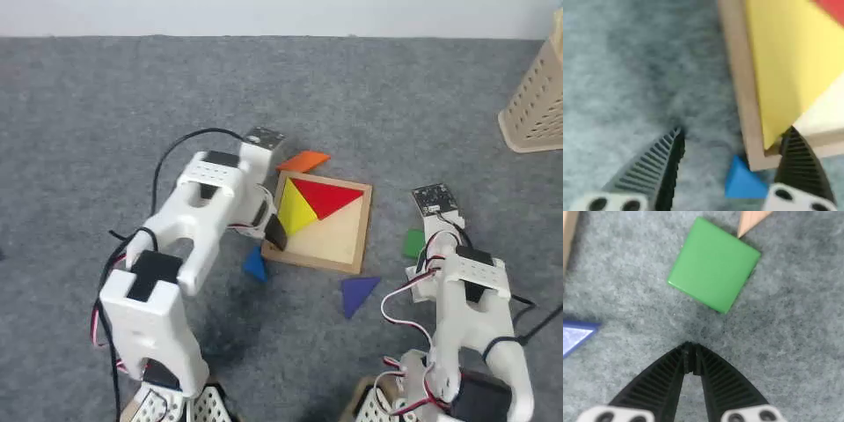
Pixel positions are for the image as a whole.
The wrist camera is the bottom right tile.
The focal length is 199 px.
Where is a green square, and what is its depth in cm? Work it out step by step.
Location: (714, 264)
Opposite edges: (694, 297), (730, 234)
Apparent size = √((730 − 694)² + (297 − 234)²) = 73 px
True size ≈ 3.4 cm
Distance = focal length × true size / apparent size = 199 × 3.4 / 73 = 9.3 cm
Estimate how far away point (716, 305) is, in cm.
10.1
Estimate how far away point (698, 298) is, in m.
0.100
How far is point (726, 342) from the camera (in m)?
0.116
